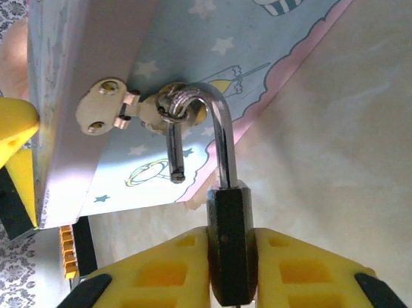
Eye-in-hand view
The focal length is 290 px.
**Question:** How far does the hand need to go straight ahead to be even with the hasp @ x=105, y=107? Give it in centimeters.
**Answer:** around 0.8 centimetres

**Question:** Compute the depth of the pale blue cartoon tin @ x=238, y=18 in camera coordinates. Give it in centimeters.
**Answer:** around 7.9 centimetres

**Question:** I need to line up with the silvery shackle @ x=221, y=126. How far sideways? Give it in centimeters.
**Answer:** 0.3 centimetres to the left

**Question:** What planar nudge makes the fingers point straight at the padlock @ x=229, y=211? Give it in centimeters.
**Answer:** 0.1 centimetres to the left, 1.9 centimetres up

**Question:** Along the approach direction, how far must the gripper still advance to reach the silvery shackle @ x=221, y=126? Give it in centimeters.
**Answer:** around 0.7 centimetres

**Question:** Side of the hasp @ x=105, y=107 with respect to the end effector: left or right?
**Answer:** left

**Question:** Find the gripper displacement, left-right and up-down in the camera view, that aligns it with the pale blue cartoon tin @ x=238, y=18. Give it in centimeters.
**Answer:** 0.2 centimetres to the right, 6.6 centimetres up

